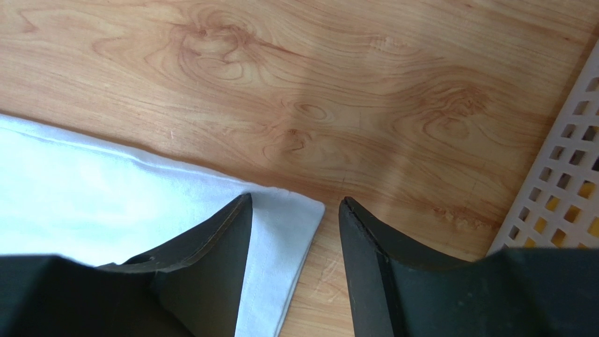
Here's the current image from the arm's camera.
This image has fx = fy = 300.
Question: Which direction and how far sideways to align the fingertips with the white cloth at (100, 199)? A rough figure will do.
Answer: Left by 4 inches

